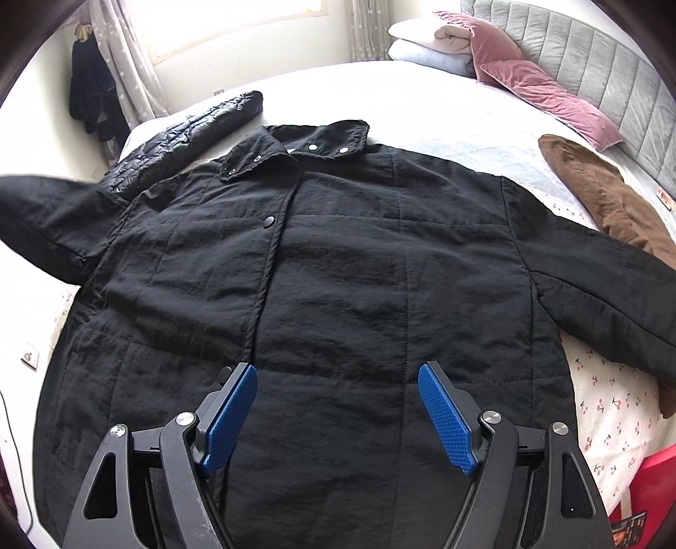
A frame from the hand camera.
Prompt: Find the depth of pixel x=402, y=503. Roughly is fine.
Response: 0.12 meters

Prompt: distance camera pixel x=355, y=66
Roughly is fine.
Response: 0.82 meters

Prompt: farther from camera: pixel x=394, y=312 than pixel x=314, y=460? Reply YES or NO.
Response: YES

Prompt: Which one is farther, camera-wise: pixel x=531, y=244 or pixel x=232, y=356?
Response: Pixel x=531, y=244

